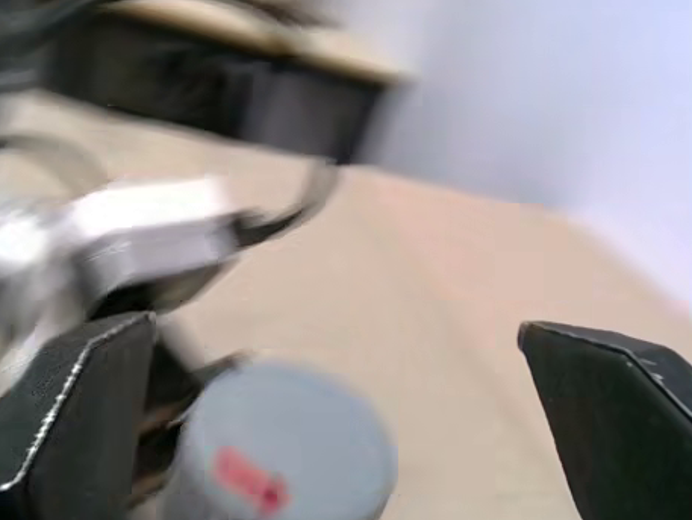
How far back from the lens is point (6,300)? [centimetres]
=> About 23.3 centimetres from the camera.
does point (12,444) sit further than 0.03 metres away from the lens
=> yes
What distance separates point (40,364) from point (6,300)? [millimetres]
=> ~192 millimetres
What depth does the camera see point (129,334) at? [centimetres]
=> Roughly 8.6 centimetres from the viewpoint.
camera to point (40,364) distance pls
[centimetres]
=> Depth: 7.0 centimetres.
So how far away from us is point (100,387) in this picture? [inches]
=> 2.9 inches, roughly.
